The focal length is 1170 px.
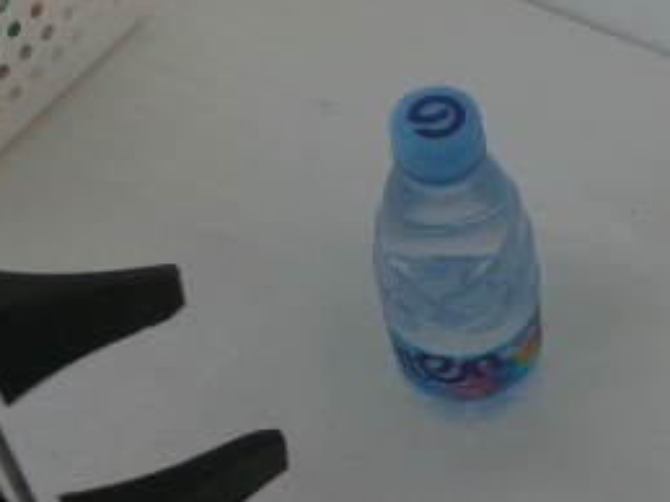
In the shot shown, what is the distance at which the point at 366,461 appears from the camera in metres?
0.52

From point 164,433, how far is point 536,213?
21.0 cm

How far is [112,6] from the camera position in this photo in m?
0.68

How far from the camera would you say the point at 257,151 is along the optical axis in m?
0.63

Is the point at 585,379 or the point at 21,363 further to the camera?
the point at 585,379

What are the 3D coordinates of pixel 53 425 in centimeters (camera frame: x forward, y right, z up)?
(55.2, -12.5, -7.9)

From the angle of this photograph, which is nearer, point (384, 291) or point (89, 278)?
point (89, 278)

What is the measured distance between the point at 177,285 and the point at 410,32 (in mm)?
303

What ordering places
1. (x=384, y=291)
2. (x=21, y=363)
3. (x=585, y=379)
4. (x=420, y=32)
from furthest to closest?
(x=420, y=32) → (x=585, y=379) → (x=384, y=291) → (x=21, y=363)

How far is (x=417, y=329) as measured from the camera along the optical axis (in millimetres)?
469

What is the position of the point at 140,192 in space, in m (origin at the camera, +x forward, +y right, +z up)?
(0.626, -0.097, 0.029)

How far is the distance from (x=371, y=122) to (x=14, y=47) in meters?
0.18

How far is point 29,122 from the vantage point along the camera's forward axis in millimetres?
665

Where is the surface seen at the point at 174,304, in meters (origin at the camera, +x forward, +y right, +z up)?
(0.434, -0.056, -0.019)

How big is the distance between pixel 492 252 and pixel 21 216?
28.6 cm

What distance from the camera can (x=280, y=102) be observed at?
2.138 ft

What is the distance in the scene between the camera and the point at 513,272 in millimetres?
455

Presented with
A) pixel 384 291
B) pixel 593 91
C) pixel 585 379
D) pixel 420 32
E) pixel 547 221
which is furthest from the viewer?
pixel 420 32

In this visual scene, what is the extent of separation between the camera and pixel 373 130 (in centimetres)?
63.6

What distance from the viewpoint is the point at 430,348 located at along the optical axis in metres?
0.47

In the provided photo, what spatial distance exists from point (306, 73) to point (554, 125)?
0.14 metres

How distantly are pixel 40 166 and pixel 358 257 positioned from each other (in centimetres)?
17.7
